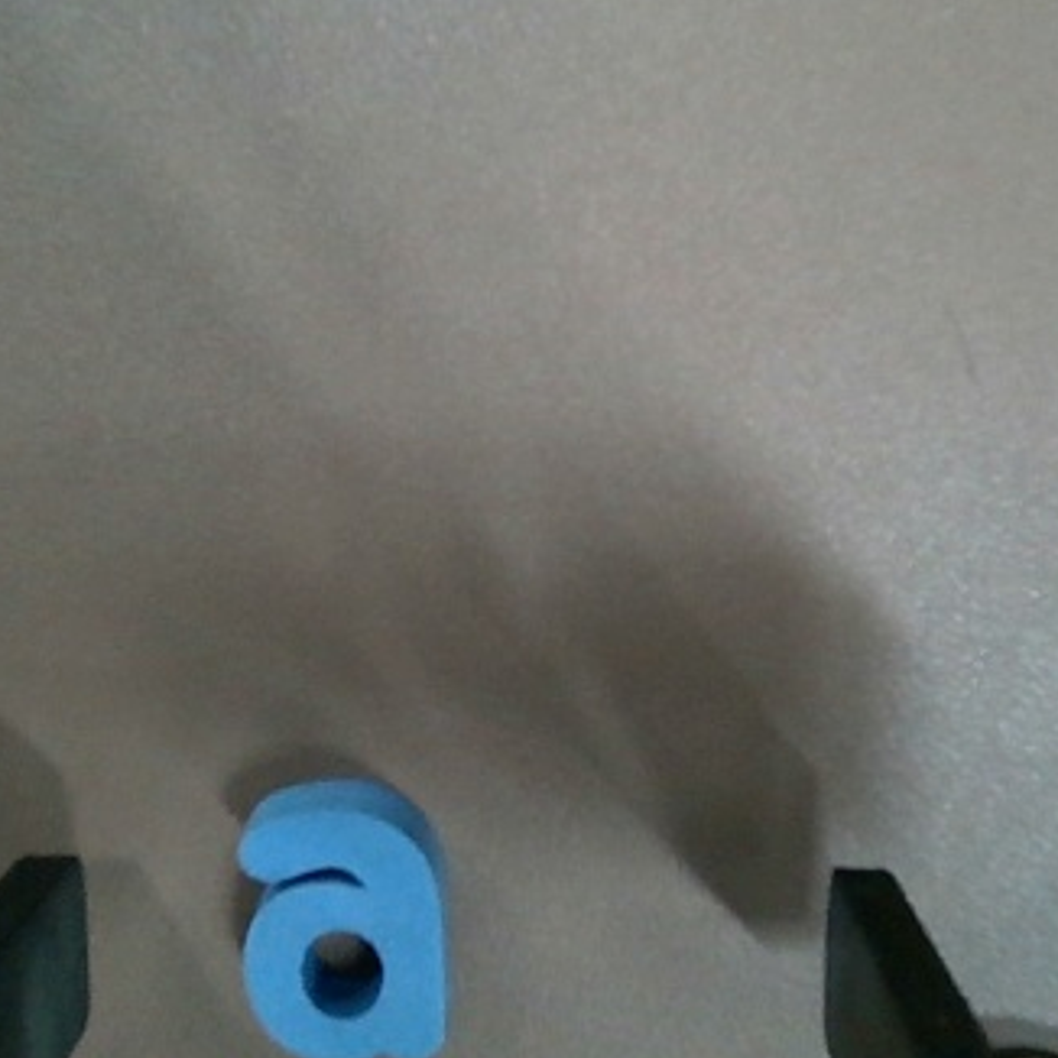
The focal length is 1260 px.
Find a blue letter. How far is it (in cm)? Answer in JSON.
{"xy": [345, 959], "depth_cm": 15.4}
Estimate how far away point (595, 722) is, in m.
0.149
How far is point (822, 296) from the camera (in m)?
0.141
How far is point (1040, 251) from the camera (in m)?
0.140
